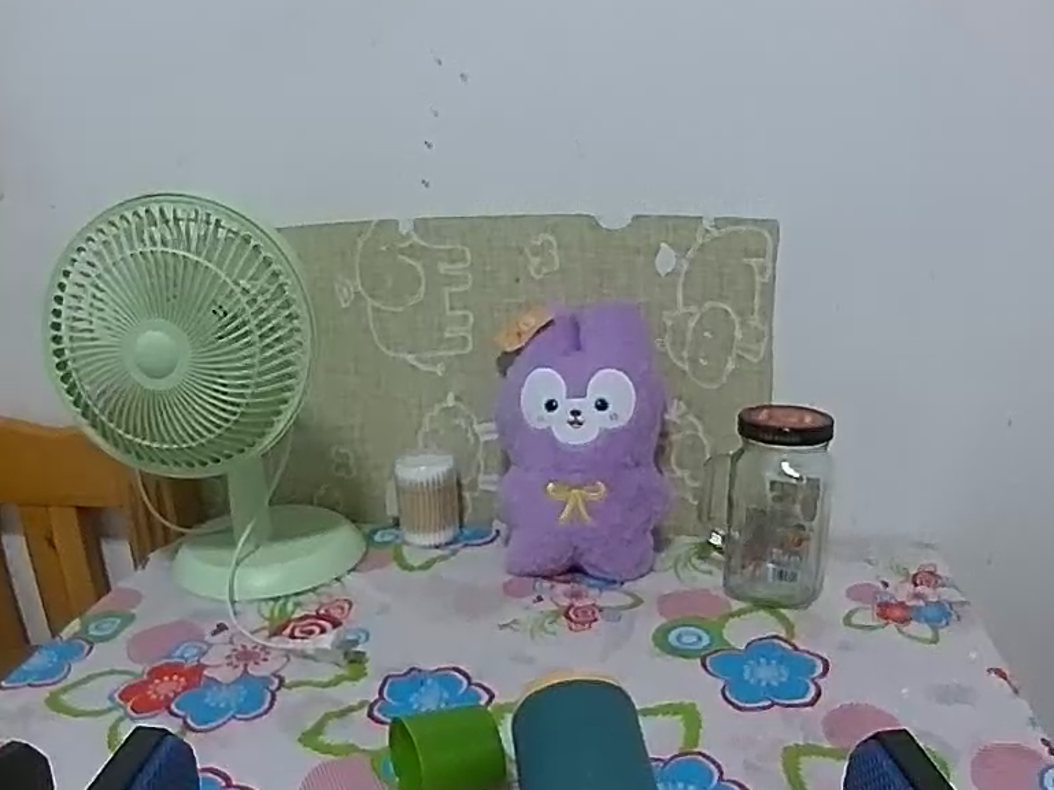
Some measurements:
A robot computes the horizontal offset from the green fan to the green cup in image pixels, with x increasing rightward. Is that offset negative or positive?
positive
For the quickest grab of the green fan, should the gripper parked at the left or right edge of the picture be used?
left
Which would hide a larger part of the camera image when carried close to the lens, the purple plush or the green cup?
the purple plush
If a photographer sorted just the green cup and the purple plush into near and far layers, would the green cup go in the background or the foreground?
the foreground
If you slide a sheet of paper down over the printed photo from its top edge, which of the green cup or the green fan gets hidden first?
the green fan
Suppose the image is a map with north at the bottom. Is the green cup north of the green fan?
yes
